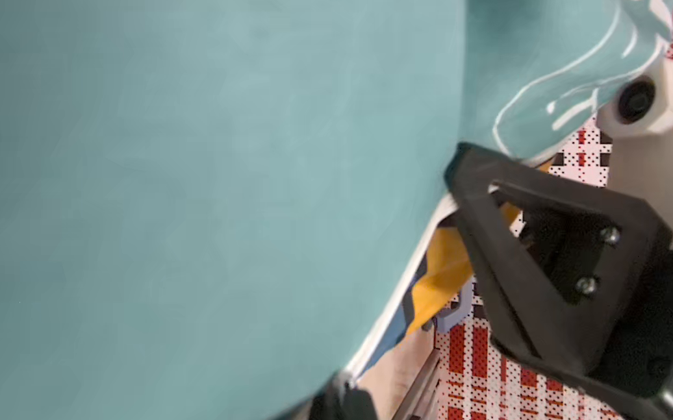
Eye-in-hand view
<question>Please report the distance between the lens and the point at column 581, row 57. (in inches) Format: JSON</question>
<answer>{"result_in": 5.8}</answer>
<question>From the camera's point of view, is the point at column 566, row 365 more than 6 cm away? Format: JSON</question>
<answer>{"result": true}</answer>
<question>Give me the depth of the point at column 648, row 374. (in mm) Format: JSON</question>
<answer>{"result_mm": 145}</answer>
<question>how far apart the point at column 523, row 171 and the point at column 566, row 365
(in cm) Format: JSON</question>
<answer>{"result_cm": 6.5}</answer>
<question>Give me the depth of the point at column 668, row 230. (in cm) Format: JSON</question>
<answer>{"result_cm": 17.4}</answer>
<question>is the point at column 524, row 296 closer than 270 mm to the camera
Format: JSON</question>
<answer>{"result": true}</answer>
